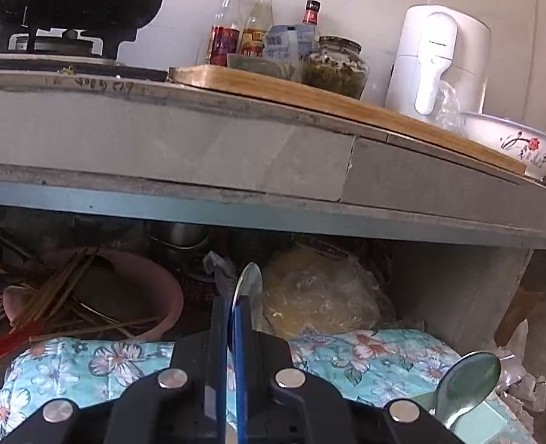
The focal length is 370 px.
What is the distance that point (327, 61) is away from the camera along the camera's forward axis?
2.038 ft

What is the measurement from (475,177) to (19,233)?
27.77 inches

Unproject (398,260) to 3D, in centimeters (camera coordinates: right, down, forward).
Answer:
(27.2, 8.2, 75.8)

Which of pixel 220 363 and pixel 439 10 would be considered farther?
pixel 439 10

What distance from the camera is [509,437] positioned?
321 millimetres

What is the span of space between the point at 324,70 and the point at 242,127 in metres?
0.439

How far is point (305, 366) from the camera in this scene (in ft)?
1.344

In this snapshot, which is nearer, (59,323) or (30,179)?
(30,179)

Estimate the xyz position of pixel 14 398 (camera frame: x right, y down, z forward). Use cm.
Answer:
(-23.8, 17.0, 25.1)

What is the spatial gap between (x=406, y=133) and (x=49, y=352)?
0.416m

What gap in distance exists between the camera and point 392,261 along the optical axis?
2.535ft

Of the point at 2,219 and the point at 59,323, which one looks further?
the point at 2,219

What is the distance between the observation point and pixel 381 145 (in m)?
0.300

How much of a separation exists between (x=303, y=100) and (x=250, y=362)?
228 mm

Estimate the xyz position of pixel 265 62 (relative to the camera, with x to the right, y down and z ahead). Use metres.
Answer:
(-0.007, -0.259, 0.556)

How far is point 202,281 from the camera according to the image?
659mm

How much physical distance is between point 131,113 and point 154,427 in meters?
0.212

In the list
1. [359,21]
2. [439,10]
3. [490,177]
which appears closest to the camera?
[490,177]

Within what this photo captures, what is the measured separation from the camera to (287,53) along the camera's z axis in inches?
26.27

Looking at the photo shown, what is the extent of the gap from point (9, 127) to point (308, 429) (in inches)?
9.94

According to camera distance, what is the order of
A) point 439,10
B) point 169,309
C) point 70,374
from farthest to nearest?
point 439,10, point 169,309, point 70,374

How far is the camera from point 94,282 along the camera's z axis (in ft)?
1.672

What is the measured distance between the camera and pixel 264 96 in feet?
0.861
